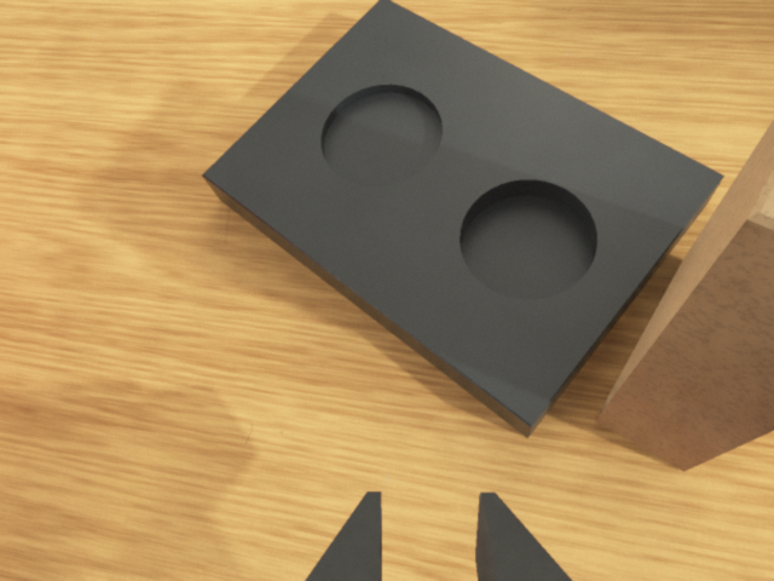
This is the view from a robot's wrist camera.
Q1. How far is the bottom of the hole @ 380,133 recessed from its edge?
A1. about 0.4 centimeters

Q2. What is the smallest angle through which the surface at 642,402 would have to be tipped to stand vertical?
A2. about 0°

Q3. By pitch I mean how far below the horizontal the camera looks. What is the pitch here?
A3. about 66°

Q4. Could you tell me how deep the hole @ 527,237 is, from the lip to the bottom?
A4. about 0.9 centimeters

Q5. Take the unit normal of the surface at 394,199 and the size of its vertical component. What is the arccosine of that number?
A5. about 0°

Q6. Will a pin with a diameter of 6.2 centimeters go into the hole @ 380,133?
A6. no

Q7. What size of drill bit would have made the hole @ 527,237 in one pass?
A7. about 3.8 centimeters

